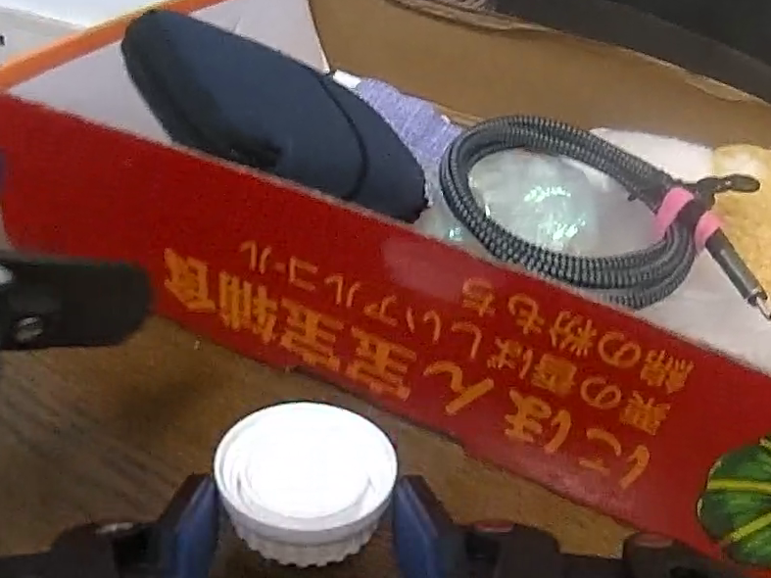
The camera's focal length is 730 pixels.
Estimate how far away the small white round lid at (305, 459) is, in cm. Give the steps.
Real size ≈ 3.5 cm
Edge pixels: (305, 402), (305, 567)
Size in the image = 567 - 402 = 165 px
Distance from the camera = focal length · real size / size in the image = 730 · 3.5 / 165 = 15.5 cm
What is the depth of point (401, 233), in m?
0.171
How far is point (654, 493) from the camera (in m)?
0.177
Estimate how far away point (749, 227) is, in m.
0.244
